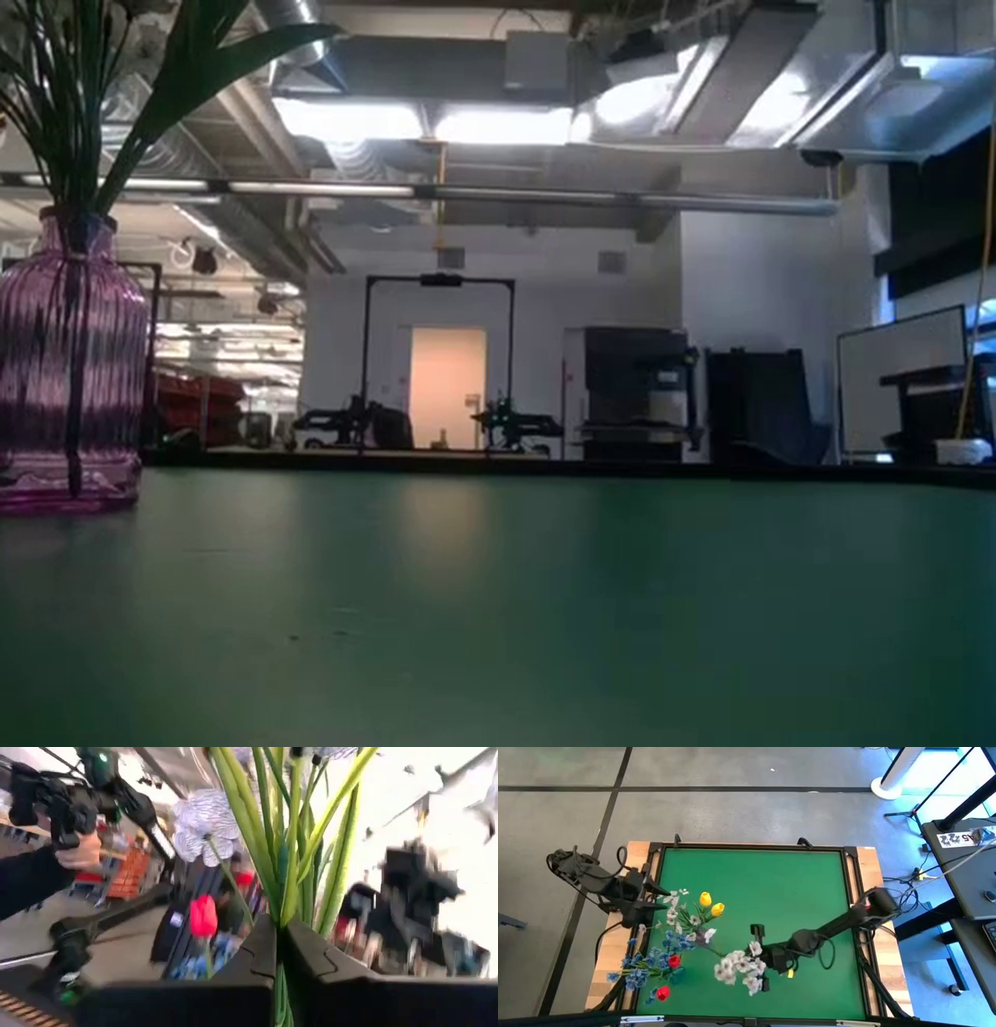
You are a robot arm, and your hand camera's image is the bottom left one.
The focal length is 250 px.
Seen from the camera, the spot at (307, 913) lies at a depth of 4.3 in.
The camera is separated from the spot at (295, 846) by 4.0 in.
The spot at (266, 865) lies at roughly 4.0 in from the camera.
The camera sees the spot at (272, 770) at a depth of 3.9 in.
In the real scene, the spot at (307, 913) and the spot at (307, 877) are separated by 0.6 in, point to point.
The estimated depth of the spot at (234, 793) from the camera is 3.8 in.
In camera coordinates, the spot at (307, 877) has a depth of 4.2 in.
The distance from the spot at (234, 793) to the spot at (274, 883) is 1.5 in.
